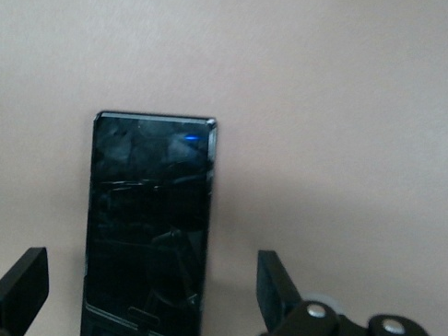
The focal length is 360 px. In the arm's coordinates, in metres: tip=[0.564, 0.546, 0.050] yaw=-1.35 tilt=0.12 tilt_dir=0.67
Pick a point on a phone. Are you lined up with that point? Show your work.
Phone: pixel (151, 159)
Where the gripper would land: (163, 233)
Offset right in the picture ≈ -0.006 m
Offset up in the picture ≈ 0.042 m
Picture right, in the arm's axes = (cos(yaw), sin(yaw)) = (cos(-1.35), sin(-1.35)) = (0.219, -0.976)
Picture up, in the arm's axes = (-sin(yaw), cos(yaw)) = (0.976, 0.219)
Move = offset right * picture right + offset up * picture up = -0.006 * (0.219, -0.976) + 0.042 * (0.976, 0.219) = (0.040, 0.015) m
Target = tip + move = (0.564, 0.546) + (0.040, 0.015) = (0.604, 0.561) m
Length of the move = sqrt(0.040^2 + 0.015^2) = 0.043 m
Lined up (within 0.02 m)? 0.043 >= 0.02, so no
